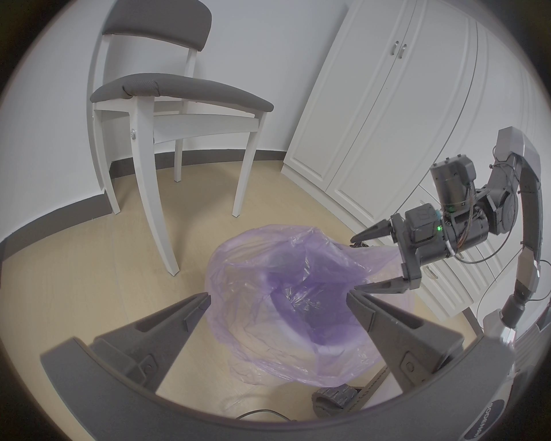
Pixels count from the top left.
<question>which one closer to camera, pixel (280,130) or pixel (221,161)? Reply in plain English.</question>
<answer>Of pixel (280,130) and pixel (221,161), nearest the camera position is pixel (221,161).</answer>
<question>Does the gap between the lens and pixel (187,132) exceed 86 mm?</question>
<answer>yes</answer>
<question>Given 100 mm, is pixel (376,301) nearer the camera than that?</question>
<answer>yes</answer>
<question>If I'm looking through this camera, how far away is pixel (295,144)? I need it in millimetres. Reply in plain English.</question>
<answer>By my estimate, pixel (295,144) is 956 mm from the camera.</answer>
